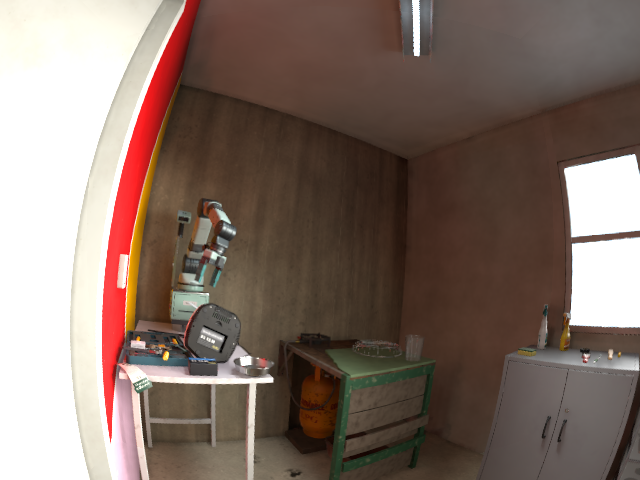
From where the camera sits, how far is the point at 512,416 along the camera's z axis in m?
1.14

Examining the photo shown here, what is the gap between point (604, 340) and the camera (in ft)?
3.54

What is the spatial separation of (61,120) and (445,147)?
264.7 cm

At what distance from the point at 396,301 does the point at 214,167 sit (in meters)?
1.89

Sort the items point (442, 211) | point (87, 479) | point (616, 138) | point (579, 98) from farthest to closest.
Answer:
point (442, 211) > point (579, 98) > point (616, 138) > point (87, 479)

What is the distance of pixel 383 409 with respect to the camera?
4.688 ft

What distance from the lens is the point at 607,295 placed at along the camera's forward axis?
115.1 cm

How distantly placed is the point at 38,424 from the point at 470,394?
239.7 centimetres

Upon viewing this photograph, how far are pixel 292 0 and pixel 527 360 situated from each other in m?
2.11

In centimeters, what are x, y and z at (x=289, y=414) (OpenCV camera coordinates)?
(-24.3, 138.8, 207.8)

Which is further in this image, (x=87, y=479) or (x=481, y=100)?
(x=481, y=100)

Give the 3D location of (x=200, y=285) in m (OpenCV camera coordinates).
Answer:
(-0.665, 0.253, 1.552)

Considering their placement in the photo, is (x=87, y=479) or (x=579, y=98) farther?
(x=579, y=98)

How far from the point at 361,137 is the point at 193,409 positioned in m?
2.51

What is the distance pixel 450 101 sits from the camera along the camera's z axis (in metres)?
1.75

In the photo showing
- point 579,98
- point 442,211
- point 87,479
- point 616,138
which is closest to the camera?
point 87,479

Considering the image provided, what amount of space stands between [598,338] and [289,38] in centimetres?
245.1

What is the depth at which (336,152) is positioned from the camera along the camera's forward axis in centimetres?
238.2

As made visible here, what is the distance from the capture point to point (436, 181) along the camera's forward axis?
8.086 ft

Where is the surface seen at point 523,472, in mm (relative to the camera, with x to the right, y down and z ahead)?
(1071, 1224, 957)

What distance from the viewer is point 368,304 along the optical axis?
95.45 inches

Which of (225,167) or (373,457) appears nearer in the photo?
(373,457)

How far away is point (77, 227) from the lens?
0.53 metres
